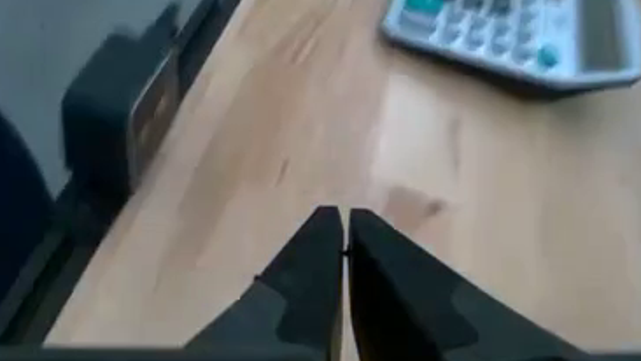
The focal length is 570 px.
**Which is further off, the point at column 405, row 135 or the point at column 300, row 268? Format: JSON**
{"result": "point at column 405, row 135"}

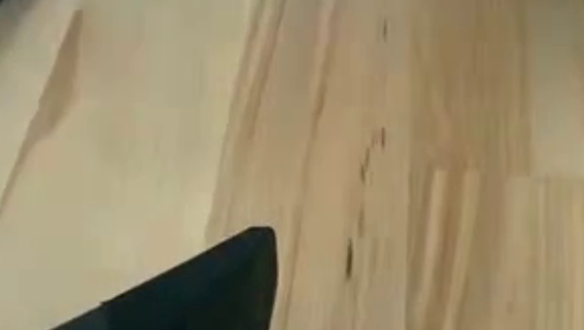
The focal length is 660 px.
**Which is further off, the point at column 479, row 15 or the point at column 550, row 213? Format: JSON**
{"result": "point at column 479, row 15"}

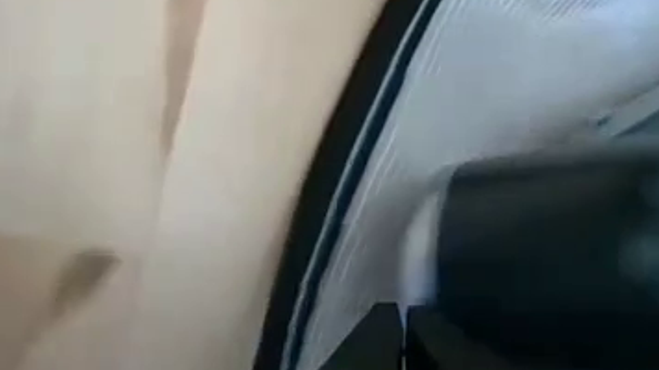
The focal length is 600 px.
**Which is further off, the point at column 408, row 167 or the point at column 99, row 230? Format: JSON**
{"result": "point at column 408, row 167"}

